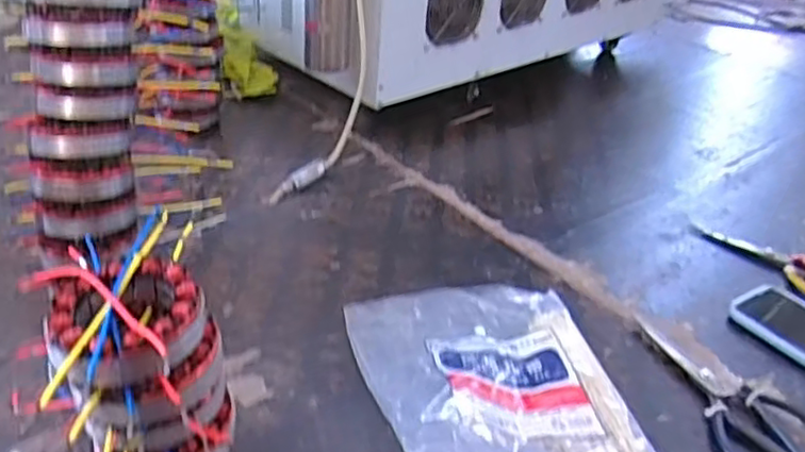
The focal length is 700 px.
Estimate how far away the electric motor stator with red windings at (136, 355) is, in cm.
40.9
